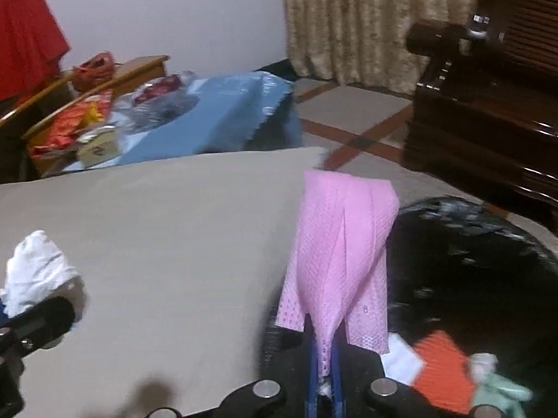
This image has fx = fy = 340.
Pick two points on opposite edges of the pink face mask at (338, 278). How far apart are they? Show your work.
Real span: about 4.1 cm
Endpoints: (286, 275), (386, 282)
Span in pixels = sqrt((386 - 286)^2 + (282 - 275)^2) = 100 px
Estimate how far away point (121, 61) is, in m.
1.536
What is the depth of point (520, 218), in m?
1.110
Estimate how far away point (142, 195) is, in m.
0.544
